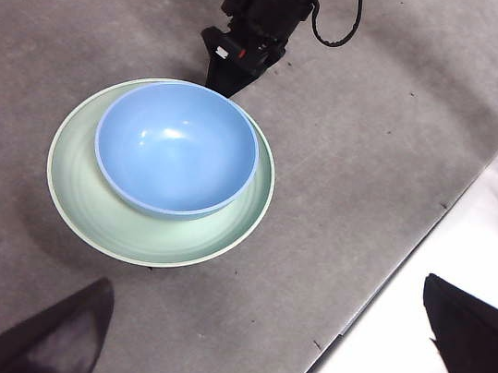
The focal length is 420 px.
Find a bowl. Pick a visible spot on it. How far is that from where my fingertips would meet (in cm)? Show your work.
Where the fingertips would meet: at (273, 287), depth ≈ 12.3 cm
Bowl: at (175, 145), depth ≈ 39.7 cm
Forward = object depth - fingertip depth = 39.7 - 12.3 = 27.4 cm
Right of the fingertips ≈ -9.1 cm
Down from the fingertips ≈ -6.9 cm
Total distance = √(forward² + right² + down²) = √(27.4² + (-9.1)² + (-6.9)²) = 29.7 cm
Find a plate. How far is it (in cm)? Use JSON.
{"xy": [89, 214], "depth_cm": 34.0}
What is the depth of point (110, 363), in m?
0.320
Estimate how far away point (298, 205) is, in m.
0.425
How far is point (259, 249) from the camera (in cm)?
39.3
